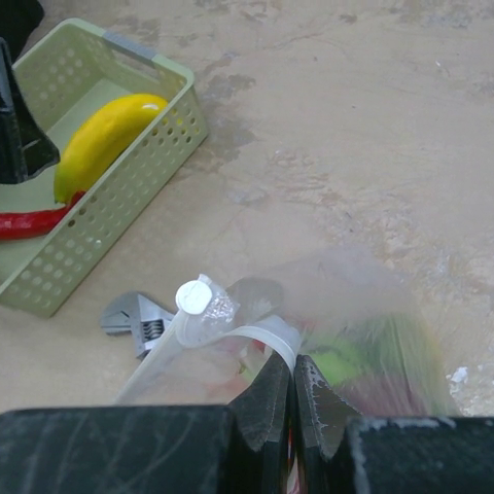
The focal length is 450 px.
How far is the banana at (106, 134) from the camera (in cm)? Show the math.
Actual size: about 13.8 cm
Edge pixels: (54, 191), (144, 94)
Apparent size = sqrt((144 - 54)^2 + (191 - 94)^2) = 132 px
Depth = focal length * actual size / apparent size = 450 * 13.8 / 132 = 47.0 cm
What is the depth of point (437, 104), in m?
0.495
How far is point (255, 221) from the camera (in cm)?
46.6
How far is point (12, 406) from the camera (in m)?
0.422
